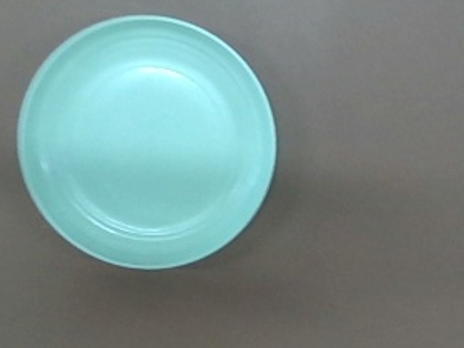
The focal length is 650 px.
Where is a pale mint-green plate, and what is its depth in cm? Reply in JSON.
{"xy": [147, 125], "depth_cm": 51.5}
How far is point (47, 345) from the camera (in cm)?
55.4
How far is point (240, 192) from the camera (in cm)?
51.7
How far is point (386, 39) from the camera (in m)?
0.51
